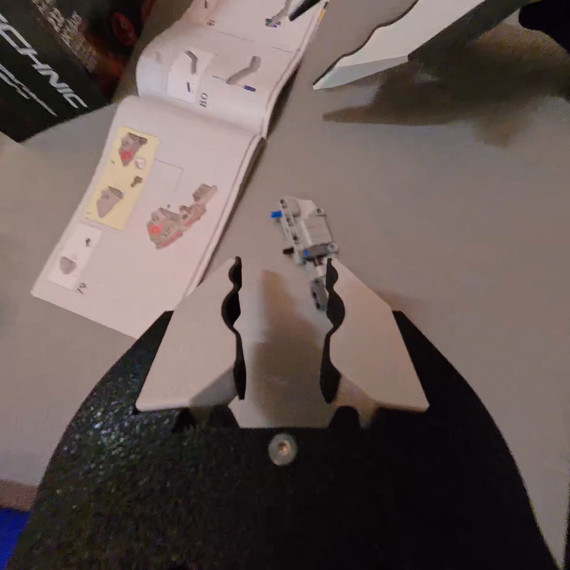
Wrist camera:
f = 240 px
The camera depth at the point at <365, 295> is ten centimetres.
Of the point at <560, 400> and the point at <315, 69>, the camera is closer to the point at <560, 400>.
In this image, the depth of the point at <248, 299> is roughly nineteen centimetres.
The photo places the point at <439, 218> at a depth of twenty centimetres.
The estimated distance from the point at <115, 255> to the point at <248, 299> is twelve centimetres.
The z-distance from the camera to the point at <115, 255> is twenty centimetres.
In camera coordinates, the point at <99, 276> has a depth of twenty centimetres.
